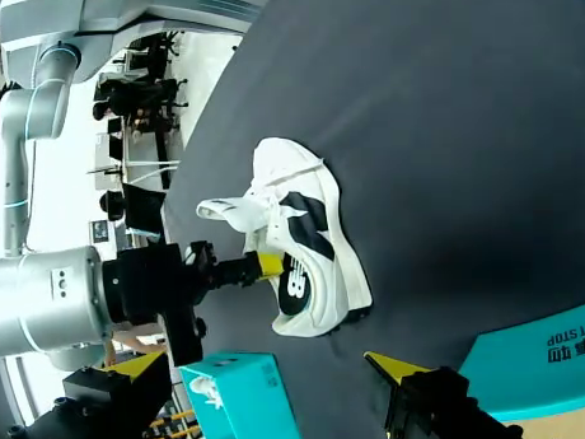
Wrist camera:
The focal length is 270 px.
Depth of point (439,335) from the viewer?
9.8 inches
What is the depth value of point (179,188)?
34.8 inches
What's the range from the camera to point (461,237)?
9.2 inches
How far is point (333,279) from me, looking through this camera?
12.2 inches
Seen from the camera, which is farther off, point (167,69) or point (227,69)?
point (167,69)
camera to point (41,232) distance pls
87.2 inches
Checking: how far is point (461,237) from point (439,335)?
4.4 inches
